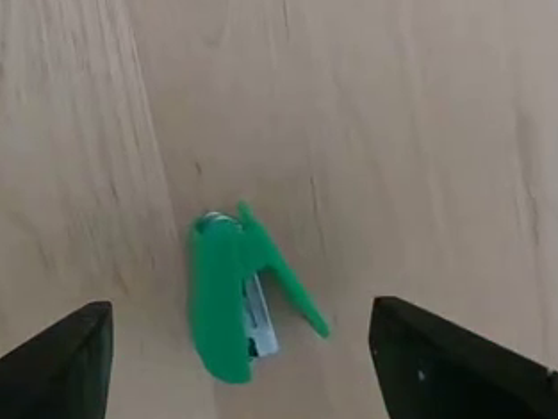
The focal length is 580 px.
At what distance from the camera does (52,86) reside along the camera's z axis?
132 mm

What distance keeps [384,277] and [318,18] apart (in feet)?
0.227

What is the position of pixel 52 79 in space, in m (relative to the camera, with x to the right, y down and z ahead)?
(-0.054, -0.031, 0.132)

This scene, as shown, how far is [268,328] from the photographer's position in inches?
5.77

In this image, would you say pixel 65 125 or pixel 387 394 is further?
pixel 65 125

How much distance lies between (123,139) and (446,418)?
9.3 cm

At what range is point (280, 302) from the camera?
15.3 cm

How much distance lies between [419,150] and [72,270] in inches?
3.73

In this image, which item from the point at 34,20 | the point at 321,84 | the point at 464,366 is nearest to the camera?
the point at 464,366

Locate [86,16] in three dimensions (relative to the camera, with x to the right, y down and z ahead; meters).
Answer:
(-0.046, -0.046, 0.133)

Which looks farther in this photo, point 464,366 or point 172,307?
point 172,307

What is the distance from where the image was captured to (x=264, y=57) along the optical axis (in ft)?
0.477

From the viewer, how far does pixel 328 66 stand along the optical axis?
150 mm

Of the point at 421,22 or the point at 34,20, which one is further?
the point at 421,22

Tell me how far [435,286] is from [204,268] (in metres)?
0.067

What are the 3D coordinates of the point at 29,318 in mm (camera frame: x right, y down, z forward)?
(-62, 27, 136)

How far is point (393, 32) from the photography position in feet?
0.504

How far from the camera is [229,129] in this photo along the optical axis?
145 mm

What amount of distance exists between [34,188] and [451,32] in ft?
0.370

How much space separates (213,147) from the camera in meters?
0.144

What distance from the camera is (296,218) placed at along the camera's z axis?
0.499 feet

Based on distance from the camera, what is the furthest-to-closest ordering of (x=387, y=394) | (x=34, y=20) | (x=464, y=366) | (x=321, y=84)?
(x=321, y=84), (x=34, y=20), (x=387, y=394), (x=464, y=366)

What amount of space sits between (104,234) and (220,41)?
0.182 ft
